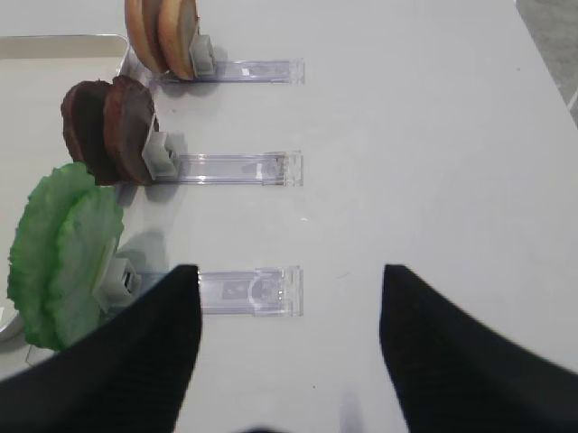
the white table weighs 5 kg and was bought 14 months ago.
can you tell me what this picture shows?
a dark two-fingered gripper over a white surface, with tan, brown and green toy food slices standing by clear plastic strips on the left.
How far away does the lettuce at (64,253) sit from the point where this was shot?
25.7 centimeters.
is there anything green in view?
yes, there is
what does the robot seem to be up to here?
it looks like it's about to pick up pieces of toy food, maybe to put together a sandwich.
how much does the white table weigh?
5 kg
